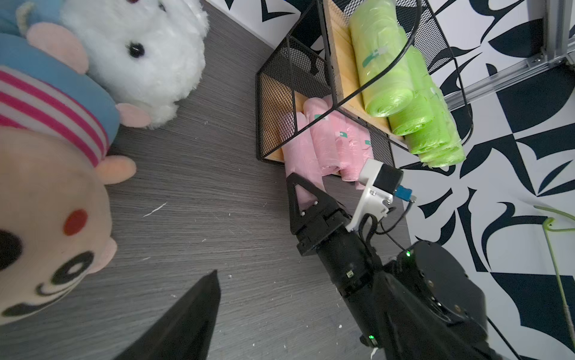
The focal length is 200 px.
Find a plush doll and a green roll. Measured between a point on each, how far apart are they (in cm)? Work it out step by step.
Plush doll: pixel (60, 115), depth ≈ 13.5 cm
Green roll: pixel (374, 28), depth ≈ 23.9 cm
Gap across the image ≈ 28.2 cm
Depth gap = 23.9 - 13.5 = 10.4 cm
Distance = √(gap across the image² + depth gap²) = √(28.2² + 10.4²) = 30.1 cm
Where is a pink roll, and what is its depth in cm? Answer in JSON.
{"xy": [314, 105], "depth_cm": 37.3}
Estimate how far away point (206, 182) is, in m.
0.259
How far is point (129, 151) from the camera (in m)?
0.213
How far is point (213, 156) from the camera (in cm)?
27.3
